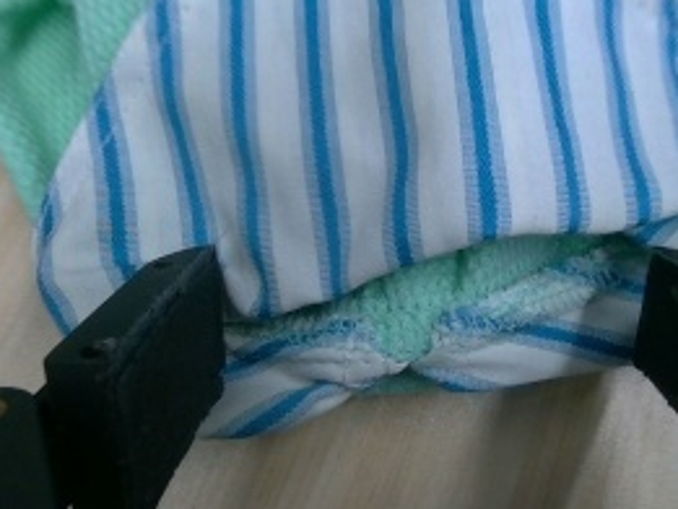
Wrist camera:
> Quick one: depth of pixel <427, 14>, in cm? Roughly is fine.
Roughly 10 centimetres from the viewpoint.
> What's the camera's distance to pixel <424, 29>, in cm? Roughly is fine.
Around 10 centimetres.
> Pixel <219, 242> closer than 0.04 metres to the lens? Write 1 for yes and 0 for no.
0
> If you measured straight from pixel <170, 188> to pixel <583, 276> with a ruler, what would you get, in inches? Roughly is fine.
It's about 3 inches.
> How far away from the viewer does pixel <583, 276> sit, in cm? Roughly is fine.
Approximately 9 centimetres.
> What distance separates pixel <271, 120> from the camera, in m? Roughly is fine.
It's roughly 0.09 metres from the lens.
